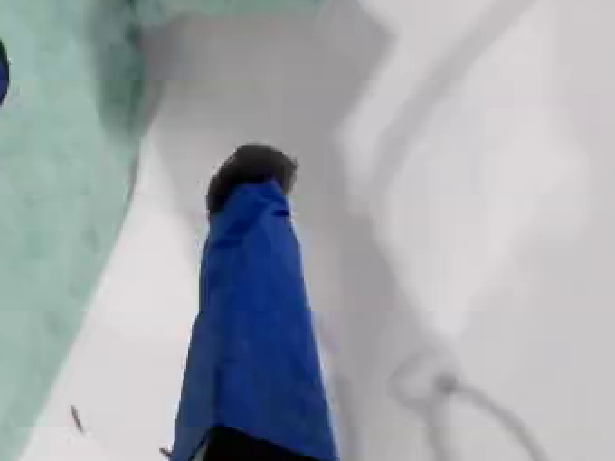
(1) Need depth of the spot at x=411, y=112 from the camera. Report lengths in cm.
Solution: Approximately 21.6cm.
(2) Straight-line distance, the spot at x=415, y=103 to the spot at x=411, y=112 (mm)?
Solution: Approximately 2mm.
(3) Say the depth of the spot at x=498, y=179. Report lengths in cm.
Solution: Approximately 21.6cm.
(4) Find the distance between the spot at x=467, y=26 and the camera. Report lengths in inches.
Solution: Approximately 8.3in.
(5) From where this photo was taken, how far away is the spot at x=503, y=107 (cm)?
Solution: Approximately 21.5cm.
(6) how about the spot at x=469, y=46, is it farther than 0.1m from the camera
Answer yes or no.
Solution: Yes.
